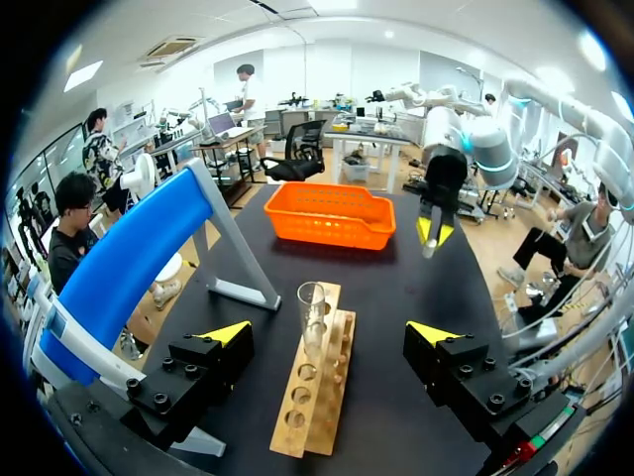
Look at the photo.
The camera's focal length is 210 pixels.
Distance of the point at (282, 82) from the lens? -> about 13 feet
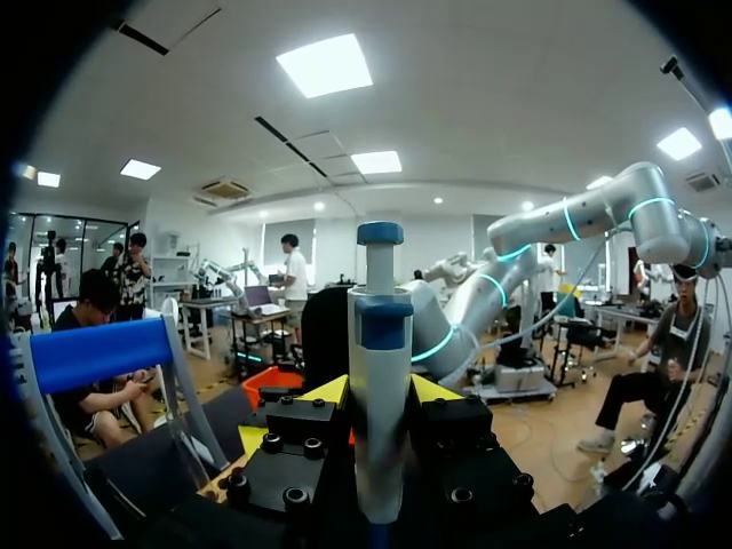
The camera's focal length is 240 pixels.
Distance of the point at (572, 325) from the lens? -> about 6 feet
